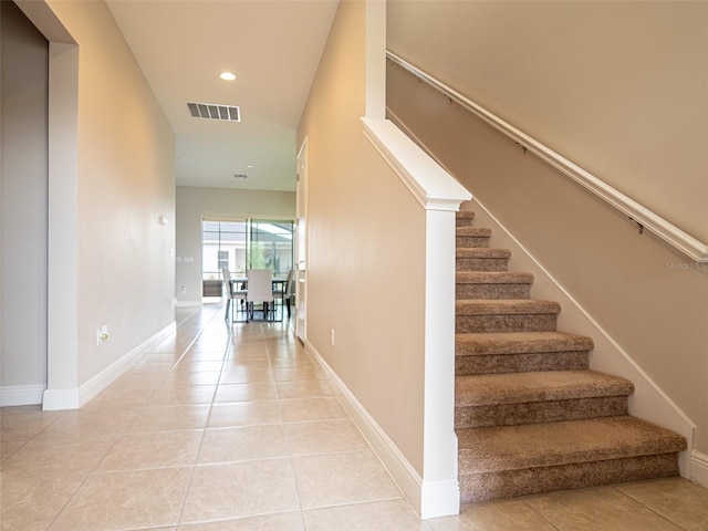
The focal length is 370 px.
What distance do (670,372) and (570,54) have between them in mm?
1836

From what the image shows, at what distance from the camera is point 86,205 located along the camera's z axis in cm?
244

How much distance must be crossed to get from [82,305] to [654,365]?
128 inches

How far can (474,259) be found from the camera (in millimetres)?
2760

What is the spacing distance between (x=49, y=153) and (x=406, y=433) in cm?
260

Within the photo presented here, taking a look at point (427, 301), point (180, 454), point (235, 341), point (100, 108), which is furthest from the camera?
point (235, 341)

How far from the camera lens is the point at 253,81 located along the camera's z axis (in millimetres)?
3854

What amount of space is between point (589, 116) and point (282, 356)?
319cm

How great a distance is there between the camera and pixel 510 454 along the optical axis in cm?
146

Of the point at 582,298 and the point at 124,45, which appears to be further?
the point at 124,45

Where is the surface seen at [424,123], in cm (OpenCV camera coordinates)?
(79, -159, 411)

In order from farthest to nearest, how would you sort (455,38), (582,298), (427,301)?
(455,38) > (582,298) > (427,301)

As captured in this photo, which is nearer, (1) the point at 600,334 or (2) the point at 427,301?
(2) the point at 427,301

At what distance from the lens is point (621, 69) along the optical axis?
74.0 inches

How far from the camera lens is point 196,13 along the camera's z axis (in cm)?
279

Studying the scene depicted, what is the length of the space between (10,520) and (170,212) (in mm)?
4453

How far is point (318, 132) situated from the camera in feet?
11.5

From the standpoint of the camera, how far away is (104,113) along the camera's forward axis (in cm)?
276

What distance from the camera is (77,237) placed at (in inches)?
91.2

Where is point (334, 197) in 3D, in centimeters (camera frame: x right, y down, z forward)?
(-15, -53, 286)

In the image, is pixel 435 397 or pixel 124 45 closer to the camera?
pixel 435 397

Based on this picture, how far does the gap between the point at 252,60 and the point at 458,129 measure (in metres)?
2.04

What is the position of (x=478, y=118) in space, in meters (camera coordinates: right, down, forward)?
(1.08, -1.27, 3.18)
